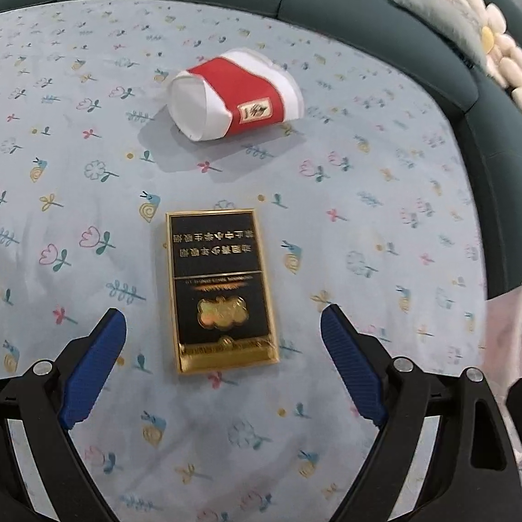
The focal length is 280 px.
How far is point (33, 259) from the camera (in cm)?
15.0
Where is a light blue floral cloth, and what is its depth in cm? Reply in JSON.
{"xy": [23, 166], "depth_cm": 17.4}
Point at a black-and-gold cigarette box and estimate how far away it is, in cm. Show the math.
Location: (219, 285)
Opposite edges: (170, 294), (268, 284)
Size in pixels = √((268 − 170)² + (294 − 284)²) = 99 px
Actual size ≈ 5.4 cm
Depth = focal length × actual size / size in pixels = 280 × 5.4 / 99 = 15.3 cm
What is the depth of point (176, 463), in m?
0.117
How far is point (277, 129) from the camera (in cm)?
21.5
